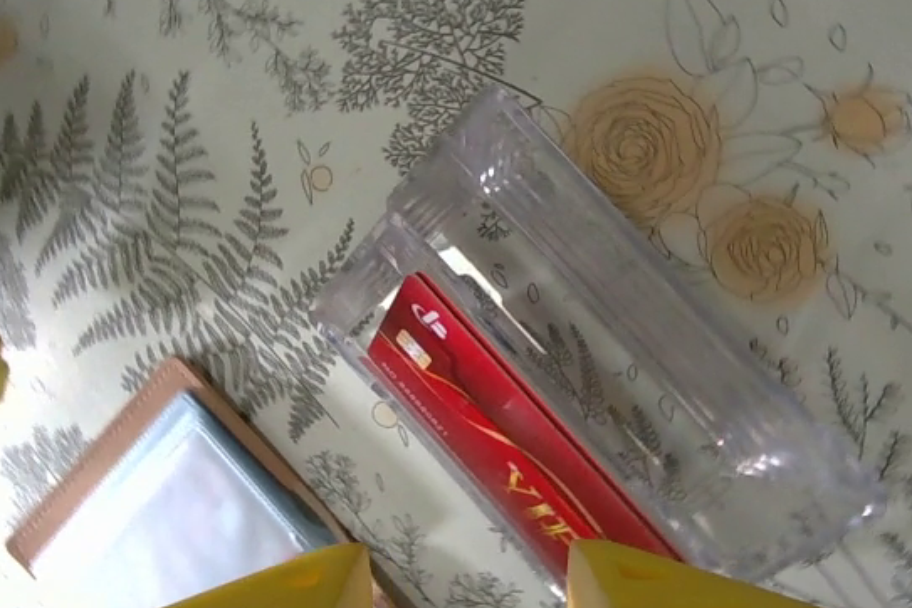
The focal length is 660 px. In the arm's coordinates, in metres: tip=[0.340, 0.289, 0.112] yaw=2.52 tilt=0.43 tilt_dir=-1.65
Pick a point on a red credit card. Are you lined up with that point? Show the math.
Red credit card: pixel (526, 462)
Where the gripper would land: (525, 458)
Error right in the image ≈ 0.000 m
Error up in the image ≈ -0.001 m
Image right, in the arm's axes = (cos(yaw), sin(yaw)) = (cos(2.52), sin(2.52)) = (-0.813, 0.582)
Image up, in the arm's axes = (-sin(yaw), cos(yaw)) = (-0.582, -0.813)
Move = error right · image right + error up · image up = 0.000 · (-0.813, 0.582) + (-0.001) · (-0.582, -0.813) = (0.001, 0.001) m
Goal = tip + move = (0.340, 0.289) + (0.001, 0.001) = (0.341, 0.290) m
Distance to move = √(0.001² + 0.001²) = 0.001 m
Lined up (within 0.02 m)? 0.001 < 0.02, so yes
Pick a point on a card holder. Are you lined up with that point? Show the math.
Card holder: pixel (178, 454)
Where the gripper would land: (525, 458)
Error right in the image ≈ -0.110 m
Error up in the image ≈ -0.011 m
Image right, in the arm's axes = (cos(yaw), sin(yaw)) = (cos(2.52), sin(2.52)) = (-0.813, 0.582)
Image up, in the arm's axes = (-sin(yaw), cos(yaw)) = (-0.582, -0.813)
Move = error right · image right + error up · image up = -0.110 · (-0.813, 0.582) + (-0.011) · (-0.582, -0.813) = (0.096, -0.055) m
Goal = tip + move = (0.340, 0.289) + (0.096, -0.055) = (0.436, 0.234) m
Distance to move = √(0.096² + (-0.055)²) = 0.111 m
Lined up (within 0.02 m)? 0.111 ≥ 0.02, so no
